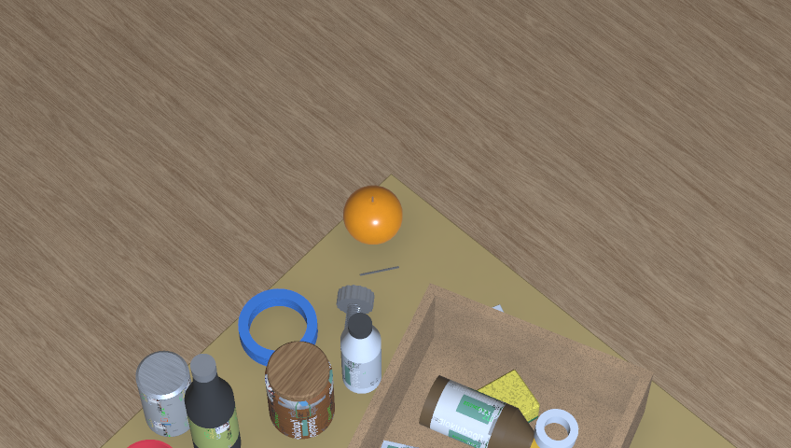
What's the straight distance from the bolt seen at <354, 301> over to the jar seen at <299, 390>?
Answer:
The distance is about 0.20 m.
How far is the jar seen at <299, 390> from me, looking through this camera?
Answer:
2.68 m from the camera.
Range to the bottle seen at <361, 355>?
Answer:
The depth is 2.72 m.
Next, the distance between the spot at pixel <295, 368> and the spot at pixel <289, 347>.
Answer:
Roughly 0.03 m.
